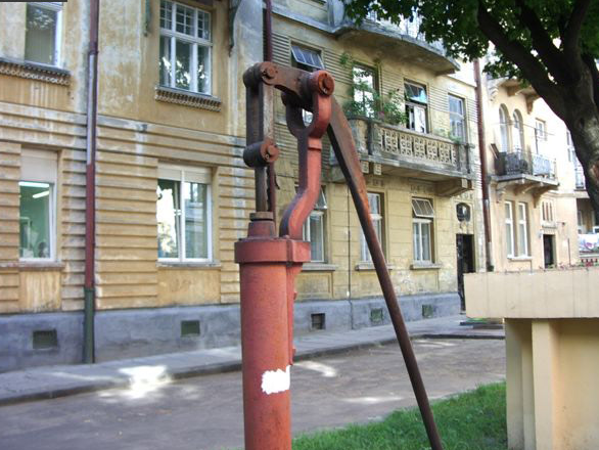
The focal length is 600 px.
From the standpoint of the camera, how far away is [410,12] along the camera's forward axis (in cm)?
943

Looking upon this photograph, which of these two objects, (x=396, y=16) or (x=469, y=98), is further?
(x=469, y=98)

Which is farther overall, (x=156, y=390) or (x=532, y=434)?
(x=156, y=390)

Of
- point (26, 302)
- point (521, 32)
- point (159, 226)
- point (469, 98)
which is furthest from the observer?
point (469, 98)

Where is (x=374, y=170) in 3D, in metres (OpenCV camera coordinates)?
(2.06, -1.50, 16.48)

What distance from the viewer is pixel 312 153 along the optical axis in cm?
245

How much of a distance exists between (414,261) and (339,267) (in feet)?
11.7

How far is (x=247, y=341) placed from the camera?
7.17 feet

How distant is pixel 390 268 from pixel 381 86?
556 centimetres

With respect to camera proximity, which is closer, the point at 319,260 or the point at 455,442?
the point at 455,442

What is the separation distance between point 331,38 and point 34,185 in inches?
370

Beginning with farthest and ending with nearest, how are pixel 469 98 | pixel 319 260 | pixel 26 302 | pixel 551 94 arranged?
pixel 469 98, pixel 319 260, pixel 26 302, pixel 551 94

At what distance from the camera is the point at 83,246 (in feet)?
37.6

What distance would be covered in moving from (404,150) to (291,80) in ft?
50.6

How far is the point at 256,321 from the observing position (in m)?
2.17

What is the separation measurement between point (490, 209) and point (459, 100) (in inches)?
163

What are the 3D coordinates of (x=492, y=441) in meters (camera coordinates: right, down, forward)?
(1.44, 1.62, 4.47)

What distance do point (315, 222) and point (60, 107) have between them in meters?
7.31

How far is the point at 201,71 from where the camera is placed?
13.9 metres

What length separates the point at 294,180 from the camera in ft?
50.8

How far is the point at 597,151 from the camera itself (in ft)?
22.1

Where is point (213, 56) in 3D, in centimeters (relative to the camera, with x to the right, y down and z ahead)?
(-200, -390, 1394)

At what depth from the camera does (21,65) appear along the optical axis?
10961 millimetres
